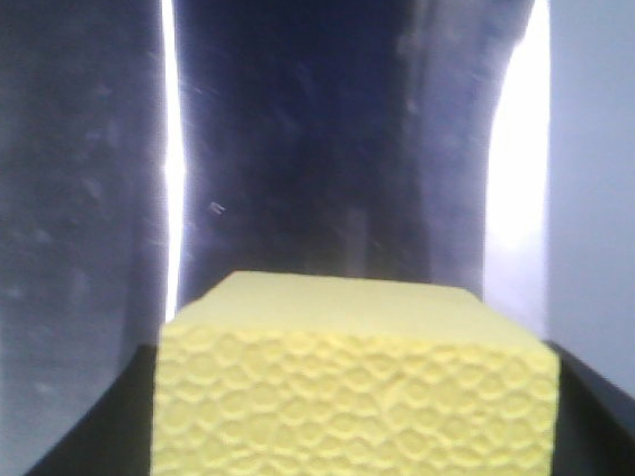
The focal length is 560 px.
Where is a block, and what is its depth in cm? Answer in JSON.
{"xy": [316, 397], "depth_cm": 8.0}
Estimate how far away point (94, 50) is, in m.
0.192
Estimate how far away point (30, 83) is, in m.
0.188
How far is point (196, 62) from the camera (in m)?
0.195
